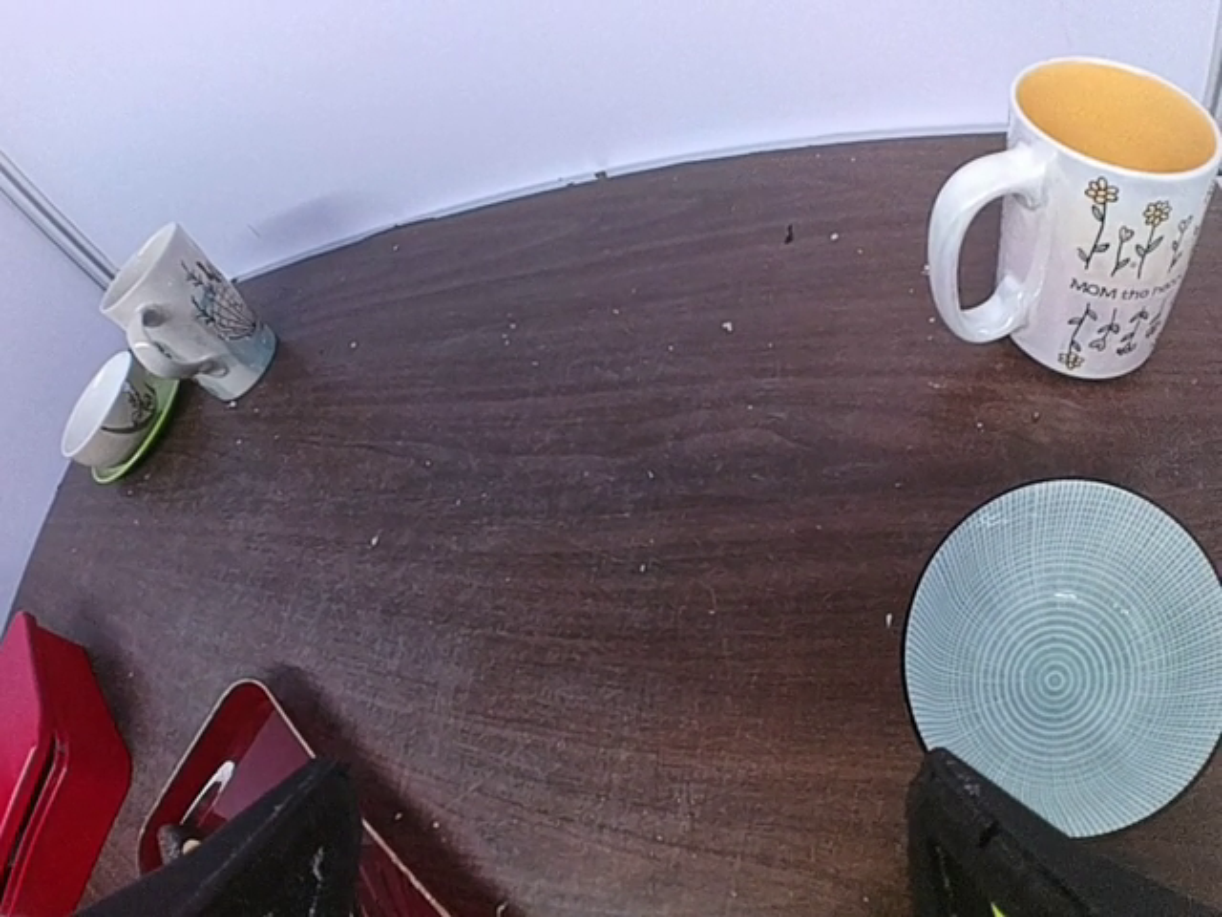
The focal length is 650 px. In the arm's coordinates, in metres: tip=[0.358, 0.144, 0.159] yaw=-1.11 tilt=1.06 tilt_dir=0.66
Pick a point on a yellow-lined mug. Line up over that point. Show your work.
Yellow-lined mug: pixel (1104, 172)
Going straight down, the gripper lands at: (767, 821)
Error right in the picture ≈ 0.159 m
Error up in the picture ≈ 0.157 m
Picture right, in the arm's axes = (cos(yaw), sin(yaw)) = (cos(-1.11), sin(-1.11)) = (0.445, -0.896)
Picture up, in the arm's axes = (-sin(yaw), cos(yaw)) = (0.896, 0.445)
Move = error right × picture right + error up × picture up = 0.159 × (0.445, -0.896) + 0.157 × (0.896, 0.445) = (0.211, -0.073) m
New position = tip + move = (0.358, 0.144) + (0.211, -0.073) = (0.569, 0.071) m
Length of the move = √(0.211² + (-0.073)²) = 0.223 m
Lined up before moving (within 0.02 m)? 0.223 ≥ 0.02, so no
